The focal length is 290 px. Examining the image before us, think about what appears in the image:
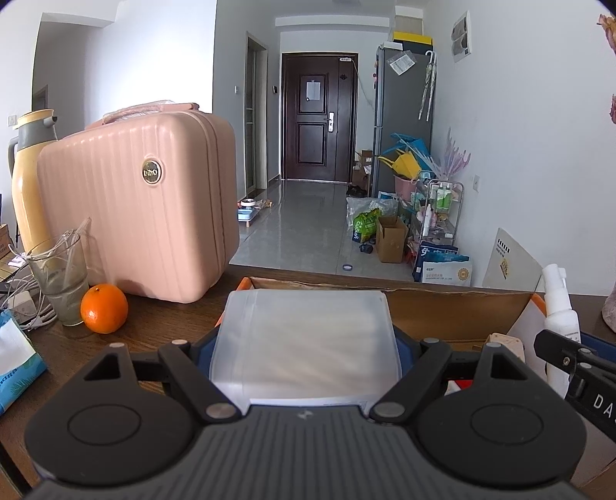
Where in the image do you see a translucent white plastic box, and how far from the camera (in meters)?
(308, 342), 0.115 meters

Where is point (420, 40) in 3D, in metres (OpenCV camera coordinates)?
(1.132, -2.138, 2.085)

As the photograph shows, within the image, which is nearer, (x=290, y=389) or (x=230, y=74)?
(x=290, y=389)

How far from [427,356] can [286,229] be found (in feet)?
8.747

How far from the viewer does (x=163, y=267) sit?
0.310 m

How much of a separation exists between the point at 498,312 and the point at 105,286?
0.463m

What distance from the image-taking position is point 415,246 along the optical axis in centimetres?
186.4

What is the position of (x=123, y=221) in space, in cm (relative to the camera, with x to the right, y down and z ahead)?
(-21.5, -4.1, 28.8)

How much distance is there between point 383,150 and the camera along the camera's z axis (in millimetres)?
2544

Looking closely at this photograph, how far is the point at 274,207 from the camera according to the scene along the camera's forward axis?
10.829 feet

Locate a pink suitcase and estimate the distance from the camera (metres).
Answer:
(146, 200), 0.272 metres

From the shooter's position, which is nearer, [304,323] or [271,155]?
[304,323]

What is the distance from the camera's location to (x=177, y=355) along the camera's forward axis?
84 millimetres

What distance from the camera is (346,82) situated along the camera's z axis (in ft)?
12.388

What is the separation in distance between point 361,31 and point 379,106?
214.9 cm

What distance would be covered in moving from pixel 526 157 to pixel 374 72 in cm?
355.9

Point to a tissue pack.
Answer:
(15, 357)

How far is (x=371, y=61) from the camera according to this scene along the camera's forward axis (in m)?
3.520

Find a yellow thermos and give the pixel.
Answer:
[27, 173]

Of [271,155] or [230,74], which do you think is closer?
[230,74]

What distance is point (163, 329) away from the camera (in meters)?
0.303

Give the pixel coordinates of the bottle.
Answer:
(558, 311)

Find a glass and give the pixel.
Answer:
(61,277)
